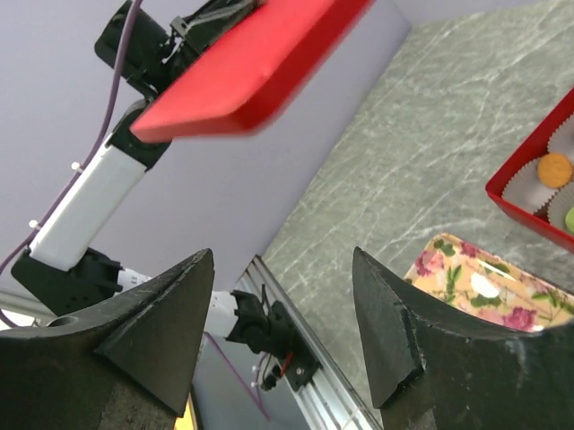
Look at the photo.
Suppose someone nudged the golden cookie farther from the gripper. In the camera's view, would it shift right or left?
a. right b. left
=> a
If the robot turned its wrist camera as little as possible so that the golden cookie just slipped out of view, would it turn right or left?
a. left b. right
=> a
